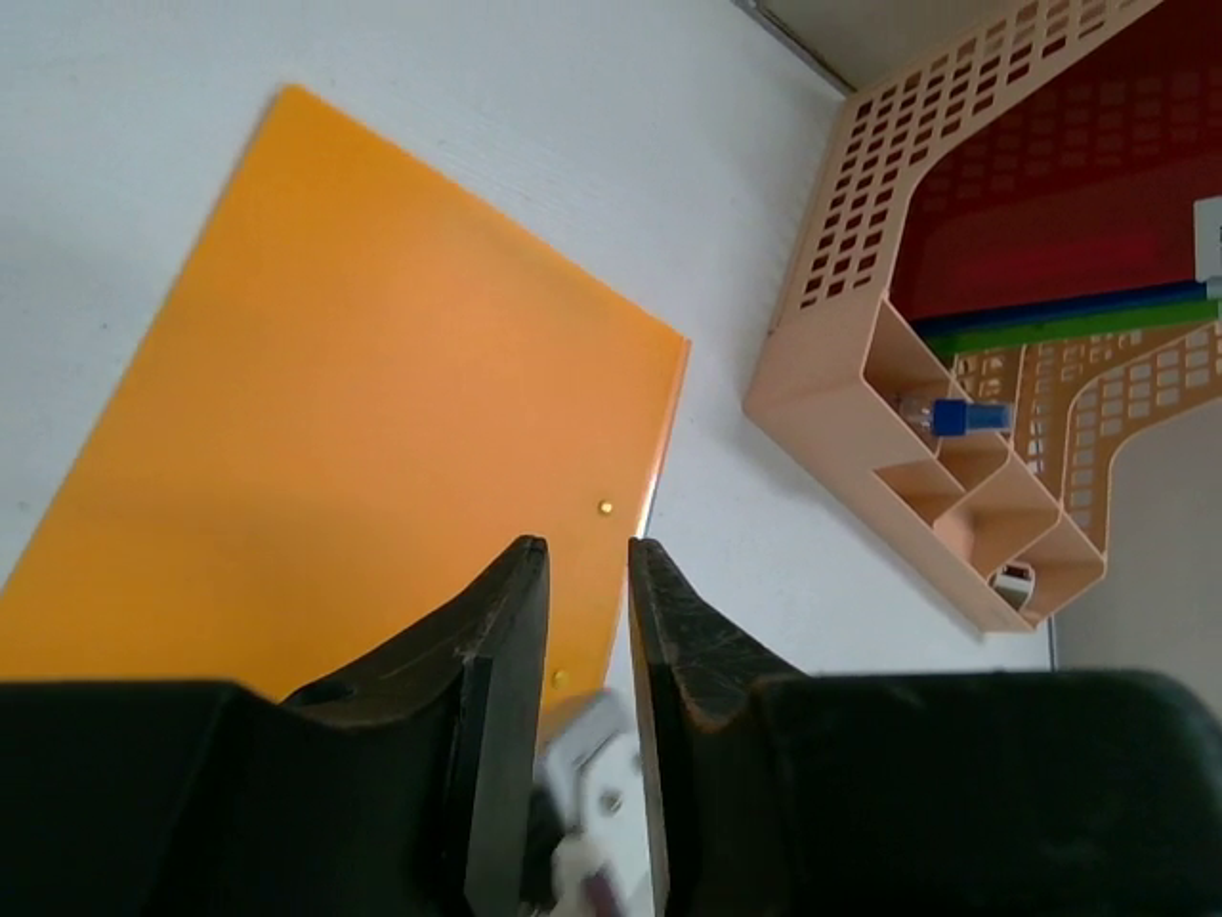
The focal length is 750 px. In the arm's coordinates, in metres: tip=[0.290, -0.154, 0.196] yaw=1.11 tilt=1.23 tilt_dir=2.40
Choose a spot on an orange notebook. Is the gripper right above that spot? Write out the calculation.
Orange notebook: at (375, 386)
Spot straight below the gripper: (307, 602)
Error right in the image ≈ 0.020 m
Error up in the image ≈ 0.094 m
Image right, in the arm's axes = (cos(yaw), sin(yaw)) = (cos(1.11), sin(1.11)) = (0.445, 0.896)
Image up, in the arm's axes = (-sin(yaw), cos(yaw)) = (-0.896, 0.445)
Move = error right * image right + error up * image up = 0.020 * (0.445, 0.896) + 0.094 * (-0.896, 0.445) = (-0.075, 0.060) m
Target = tip + move = (0.290, -0.154) + (-0.075, 0.060) = (0.215, -0.094) m
Length of the move = sqrt((-0.075)^2 + 0.060^2) = 0.096 m
Lined up (within 0.02 m)? 0.096 >= 0.02, so no
